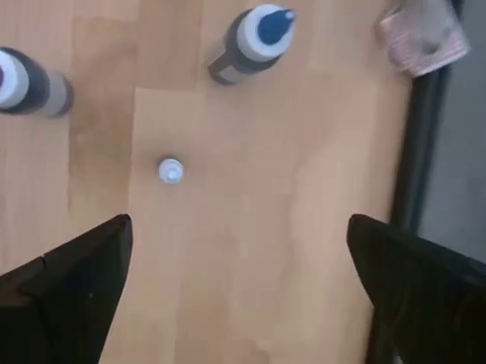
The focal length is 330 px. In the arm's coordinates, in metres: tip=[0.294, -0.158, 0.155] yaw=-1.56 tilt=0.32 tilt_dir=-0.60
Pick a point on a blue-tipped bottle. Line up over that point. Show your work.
Blue-tipped bottle: pixel (253, 40)
Going straight down, the gripper lands at: (184, 185)
Error right in the image ≈ 0.025 m
Error up in the image ≈ 0.085 m
Image right, in the arm's axes = (cos(yaw), sin(yaw)) = (cos(-1.56), sin(-1.56)) = (0.011, -1.000)
Image up, in the arm's axes = (-sin(yaw), cos(yaw)) = (1.000, 0.011)
Move = error right × image right + error up × image up = 0.025 × (0.011, -1.000) + 0.085 × (1.000, 0.011) = (0.085, -0.024) m
Goal = tip + move = (0.294, -0.158) + (0.085, -0.024) = (0.379, -0.182) m
Distance to move = √(0.085² + (-0.024)²) = 0.088 m
Lined up before moving (within 0.02 m)? 0.088 ≥ 0.02, so no
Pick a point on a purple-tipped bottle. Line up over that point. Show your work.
Purple-tipped bottle: pixel (4, 82)
Going straight down, the gripper lands at: (184, 185)
Error right in the image ≈ -0.094 m
Error up in the image ≈ 0.060 m
Image right, in the arm's axes = (cos(yaw), sin(yaw)) = (cos(-1.56), sin(-1.56)) = (0.011, -1.000)
Image up, in the arm's axes = (-sin(yaw), cos(yaw)) = (1.000, 0.011)
Move = error right × image right + error up × image up = -0.094 × (0.011, -1.000) + 0.060 × (1.000, 0.011) = (0.059, 0.095) m
Goal = tip + move = (0.294, -0.158) + (0.059, 0.095) = (0.353, -0.063) m
Distance to move = √(0.059² + 0.095²) = 0.112 m
Lined up before moving (within 0.02 m)? 0.112 ≥ 0.02, so no
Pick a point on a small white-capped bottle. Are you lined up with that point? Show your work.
Small white-capped bottle: pixel (170, 169)
Going straight down, the gripper lands at: (184, 185)
Error right in the image ≈ -0.014 m
Error up in the image ≈ 0.015 m
Image right, in the arm's axes = (cos(yaw), sin(yaw)) = (cos(-1.56), sin(-1.56)) = (0.011, -1.000)
Image up, in the arm's axes = (-sin(yaw), cos(yaw)) = (1.000, 0.011)
Move = error right × image right + error up × image up = -0.014 × (0.011, -1.000) + 0.015 × (1.000, 0.011) = (0.015, 0.014) m
Goal = tip + move = (0.294, -0.158) + (0.015, 0.014) = (0.309, -0.144) m
Distance to move = √(0.015² + 0.014²) = 0.021 m
Lined up (within 0.02 m)? 0.021 ≥ 0.02, so no
